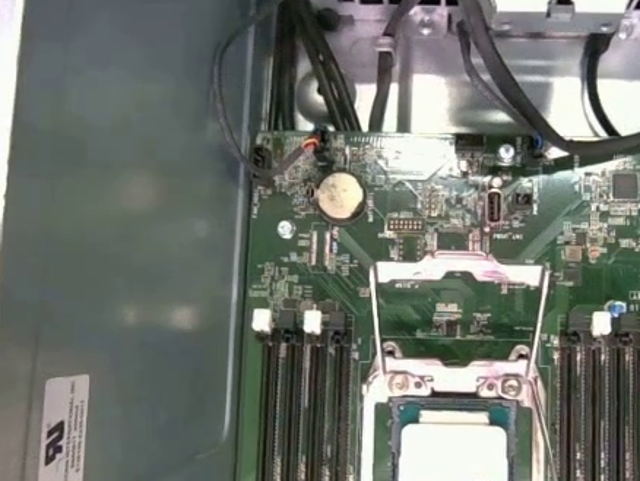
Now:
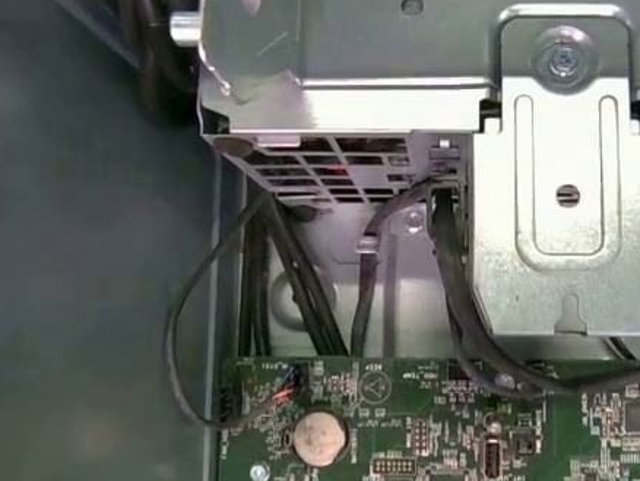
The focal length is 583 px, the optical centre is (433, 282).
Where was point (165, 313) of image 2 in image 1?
[213, 49]
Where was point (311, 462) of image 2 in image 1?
[333, 215]
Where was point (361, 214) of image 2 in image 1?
[379, 18]
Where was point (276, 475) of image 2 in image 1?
[301, 232]
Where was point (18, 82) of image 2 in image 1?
out of view
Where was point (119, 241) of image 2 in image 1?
out of view
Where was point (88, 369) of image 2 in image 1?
[157, 34]
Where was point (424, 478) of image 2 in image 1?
[432, 235]
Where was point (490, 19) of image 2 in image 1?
out of view
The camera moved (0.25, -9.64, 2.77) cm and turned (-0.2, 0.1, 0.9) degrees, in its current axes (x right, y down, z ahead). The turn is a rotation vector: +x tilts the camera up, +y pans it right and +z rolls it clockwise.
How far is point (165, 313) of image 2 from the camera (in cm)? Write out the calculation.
In image 1: (213, 49)
Lens distortion: small
With the camera's turn undone = (213, 49) rotated by (0.2, -0.1, -0.9) degrees = (208, 50)
Shift in y = 50 - 313 = -263 px
Pixels from centre = 50 - 282 = -232 px
Depth = (focal length * move down - pixels from centre * move ahead) / shift = (583 * (-9.64) - (-232) * 2.77) / (-263) = (-5620.12 - (-642.64)) / (-263) = -4977.48 / (-263) = 18.9 cm
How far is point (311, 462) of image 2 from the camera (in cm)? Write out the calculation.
In image 1: (333, 215)
Lens distortion: small
With the camera's turn undone = (333, 215) rotated by (0.2, -0.1, -0.9) degrees = (331, 215)
Shift in y = 215 - 462 = -247 px
Pixels from centre = 215 - 282 = -67 px
Depth = (focal length * move down - pixels from centre * move ahead) / shift = (583 * (-9.64) - (-67) * 2.77) / (-247) = (-5620.12 - (-185.59)) / (-247) = -5434.53 / (-247) = 22.0 cm
